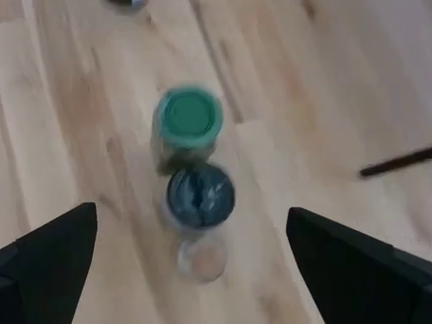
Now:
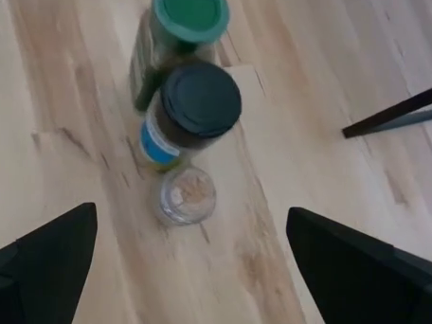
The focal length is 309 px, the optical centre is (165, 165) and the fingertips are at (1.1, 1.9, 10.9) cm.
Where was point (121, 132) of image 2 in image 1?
[147, 193]
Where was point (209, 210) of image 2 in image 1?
[222, 269]
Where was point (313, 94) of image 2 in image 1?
[326, 139]
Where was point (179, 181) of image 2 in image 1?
[190, 254]
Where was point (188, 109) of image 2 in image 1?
[191, 202]
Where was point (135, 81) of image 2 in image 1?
[155, 153]
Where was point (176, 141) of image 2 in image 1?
[185, 225]
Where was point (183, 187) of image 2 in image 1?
[194, 259]
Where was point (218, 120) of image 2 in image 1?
[215, 212]
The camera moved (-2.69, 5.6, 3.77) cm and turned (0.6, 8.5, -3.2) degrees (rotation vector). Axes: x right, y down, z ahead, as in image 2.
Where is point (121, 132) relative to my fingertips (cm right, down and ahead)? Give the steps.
Same point in image 1: (147, 193)
Lens distortion: small
Corrected for the turn = (147, 193) rotated by (-0.6, -8.5, 3.2) degrees = (99, 195)
Shift in y = 195 − 132 = 63 px
Pixels from centre = 195 − 165 = 30 px
Depth = (focal length × move down − pixels from centre × move ahead) / shift = (309 × 5.6 − 30 × 3.77) / 63 = (1730.4 − 113.1) / 63 = 1617.3 / 63 = 25.7 cm
Right of the camera = (x − centre x) × depth / focal length = (121 − 165) × 25.7 / 309 = -3.7 cm
Down from the camera = (y − centre y) × depth / focal length = (132 − 165) × 25.7 / 309 = -2.7 cm
From the fingertips = (right, down, depth) − fingertips = (-3.7, -2.7, 25.7) − (1.1, 1.9, 10.9) = (-4.8, -4.6, 14.8) cm
Between the fingers? no
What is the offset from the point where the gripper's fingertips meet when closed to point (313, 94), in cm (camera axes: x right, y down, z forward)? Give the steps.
Same point in image 1: (326, 139)
Lens distortion: small
Corrected for the turn = (326, 139) rotated by (-0.6, -8.5, 3.2) degrees = (272, 151)
Shift in y = 151 − 94 = 57 px
Pixels from centre = 151 − 165 = -14 px
Depth = (focal length × move down − pixels from centre × move ahead) / shift = (309 × 5.6 − (-14) × 3.77) / 57 = (1730.4 − (-52.78)) / 57 = 1783.18 / 57 = 31.3 cm
Right of the camera ≈ 15.1 cm
Down from the camera ≈ -7.3 cm
From the fingertips = (right, down, depth) − fingertips = (15.1, -7.3, 31.3) − (1.1, 1.9, 10.9) = (14.0, -9.2, 20.4) cm
Between the fingers? no
